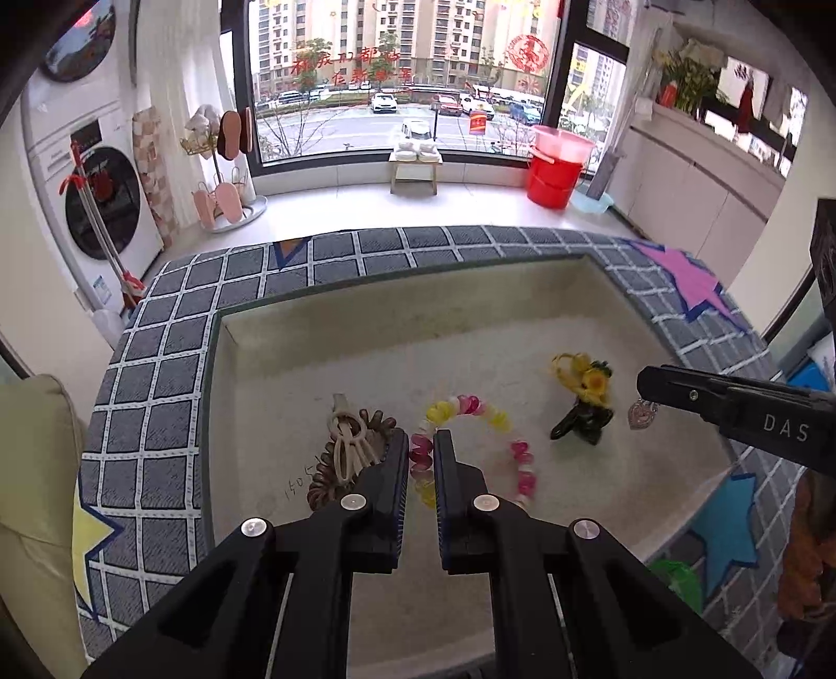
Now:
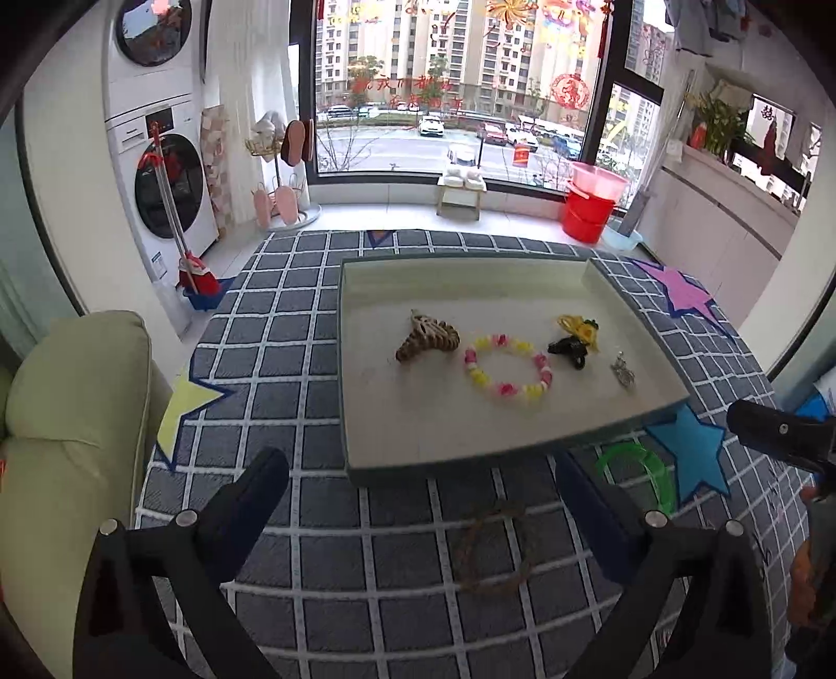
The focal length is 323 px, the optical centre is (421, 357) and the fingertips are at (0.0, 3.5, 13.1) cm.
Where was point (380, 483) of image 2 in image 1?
out of view
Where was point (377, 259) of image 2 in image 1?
[274, 300]
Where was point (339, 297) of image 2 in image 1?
[209, 381]
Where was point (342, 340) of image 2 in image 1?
[210, 460]
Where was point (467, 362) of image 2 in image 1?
[416, 464]
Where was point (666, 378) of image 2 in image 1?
[706, 444]
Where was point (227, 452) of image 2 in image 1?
[134, 610]
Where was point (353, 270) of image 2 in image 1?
[239, 321]
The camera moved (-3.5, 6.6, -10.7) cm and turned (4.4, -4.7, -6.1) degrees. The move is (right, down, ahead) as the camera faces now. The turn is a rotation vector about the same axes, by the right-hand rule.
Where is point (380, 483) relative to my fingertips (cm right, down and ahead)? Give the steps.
Match in image 1: out of view, so can't triangulate
Depth ≈ 17.9 cm
Right of the camera ≈ -2.4 cm
Down from the camera ≈ 7.5 cm
From the fingertips = (right, down, depth) - fingertips = (-2.4, 7.5, 17.9) - (0.0, 3.5, 13.1) = (-2.4, 4.0, 4.8) cm
Would closing now pinch that exact spot? no
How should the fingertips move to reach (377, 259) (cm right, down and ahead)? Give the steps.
Match in image 1: (274, 300)
Lens distortion: too large to triangulate
Depth ≈ 30.1 cm
Right of the camera ≈ -4.3 cm
Down from the camera ≈ -9.5 cm
From the fingertips = (right, down, depth) - fingertips = (-4.3, -9.5, 30.1) - (0.0, 3.5, 13.1) = (-4.3, -13.0, 17.0) cm
Would closing now pinch that exact spot? no
